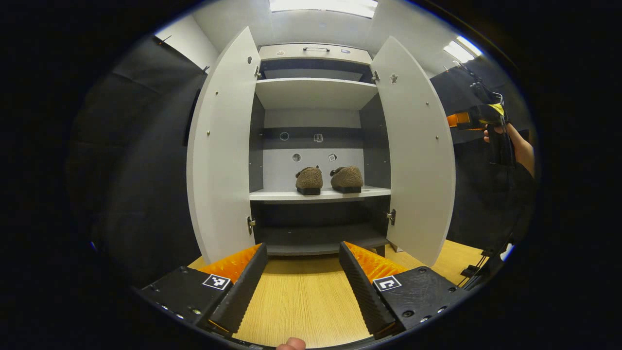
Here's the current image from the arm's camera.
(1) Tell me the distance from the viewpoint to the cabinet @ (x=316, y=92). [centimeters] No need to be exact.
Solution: 53
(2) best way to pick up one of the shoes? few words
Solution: Grip gently across the sides, lift straight up.
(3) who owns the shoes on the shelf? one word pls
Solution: Unknown
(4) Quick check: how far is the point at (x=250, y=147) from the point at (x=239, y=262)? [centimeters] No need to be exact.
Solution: 47
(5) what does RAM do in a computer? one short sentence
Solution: It holds the data and programs the computer is currently using.
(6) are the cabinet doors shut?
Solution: No, both doors are wide open.
